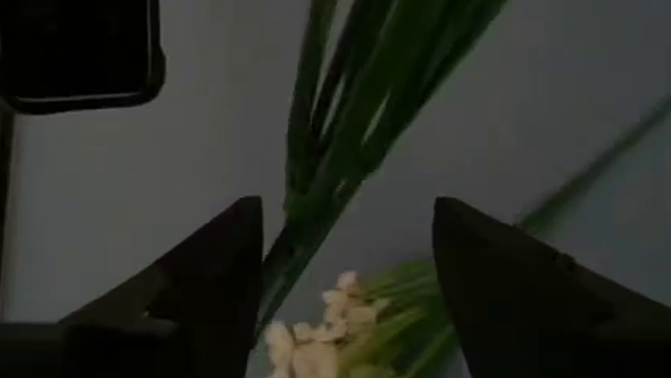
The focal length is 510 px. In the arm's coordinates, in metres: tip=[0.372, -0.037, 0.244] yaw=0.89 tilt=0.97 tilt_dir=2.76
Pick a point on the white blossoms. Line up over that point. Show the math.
White blossoms: at (318, 359)
Spot straight below the gripper: (494, 365)
Gap right in the picture ~ -0.094 m
Gap up in the picture ~ 0.003 m
Picture right, in the arm's axes = (cos(yaw), sin(yaw)) = (cos(0.89), sin(0.89)) = (0.629, 0.777)
Picture up, in the arm's axes = (-sin(yaw), cos(yaw)) = (-0.777, 0.629)
Move = gap right * picture right + gap up * picture up = -0.094 * (0.629, 0.777) + 0.003 * (-0.777, 0.629) = (-0.061, -0.071) m
Target = tip + move = (0.372, -0.037) + (-0.061, -0.071) = (0.311, -0.108) m
Distance to move = sqrt((-0.061)**2 + (-0.071)**2) = 0.094 m
Lined up already (within 0.02 m)? 0.094 >= 0.02, so no
